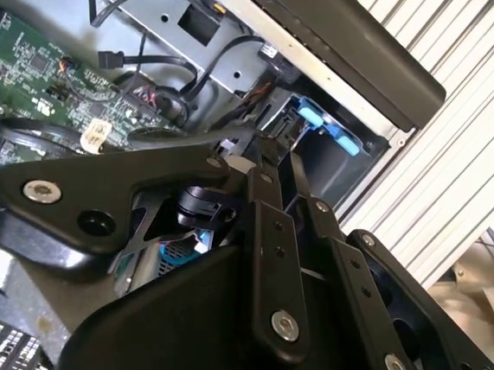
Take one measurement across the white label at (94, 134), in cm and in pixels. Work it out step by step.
Real size ~ 1.4 cm
Endpoints: (85, 129), (105, 141)
Apparent size = sqrt((105 - 85)**2 + (141 - 129)**2) = 23 px
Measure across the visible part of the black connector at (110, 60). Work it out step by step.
Real size ~ 1.9 cm
Endpoints: (99, 60), (124, 60)
Apparent size = 124 - 99 = 25 px
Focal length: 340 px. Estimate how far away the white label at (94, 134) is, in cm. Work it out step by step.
Depth = focal length * real size / apparent size = 340 * 1.4 / 23 = 20.7 cm
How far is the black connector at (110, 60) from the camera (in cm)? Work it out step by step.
Depth = focal length * real size / apparent size = 340 * 1.9 / 25 = 25.8 cm
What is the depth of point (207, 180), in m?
0.103
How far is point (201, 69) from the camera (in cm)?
24.4
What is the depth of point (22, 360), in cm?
34.6
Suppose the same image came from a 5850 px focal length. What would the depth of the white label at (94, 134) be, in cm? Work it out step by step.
Depth = focal length * real size / apparent size = 5850 * 1.4 / 23 = 356.1 cm
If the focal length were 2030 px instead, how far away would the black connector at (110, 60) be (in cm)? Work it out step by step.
Depth = focal length * real size / apparent size = 2030 * 1.9 / 25 = 154.3 cm
